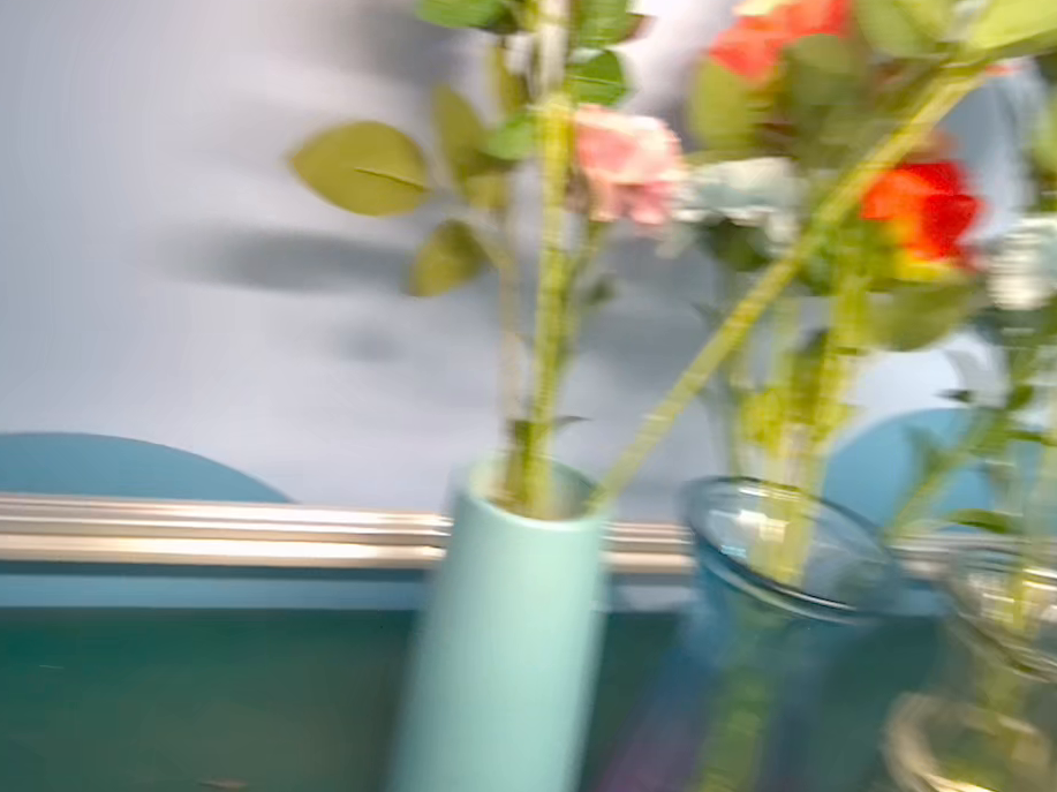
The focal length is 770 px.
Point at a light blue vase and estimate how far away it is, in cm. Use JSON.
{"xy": [505, 646], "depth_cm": 32.1}
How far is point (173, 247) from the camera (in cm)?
47.0
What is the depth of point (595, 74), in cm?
31.7
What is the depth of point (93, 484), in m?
0.511
